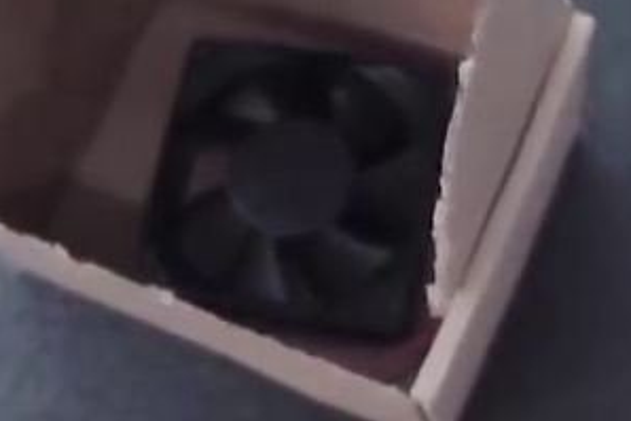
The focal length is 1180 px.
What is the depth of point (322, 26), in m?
0.409
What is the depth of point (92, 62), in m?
0.409
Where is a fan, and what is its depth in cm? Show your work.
Position in the image: (295, 195)
Edge pixels: (276, 324), (315, 51)
Size in the image = sqrt((315 - 276)^2 + (324 - 51)^2) = 276 px
True size: about 9.6 cm
Depth = focal length * true size / size in the image = 1180 * 9.6 / 276 = 41.0 cm
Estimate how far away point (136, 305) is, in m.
0.371
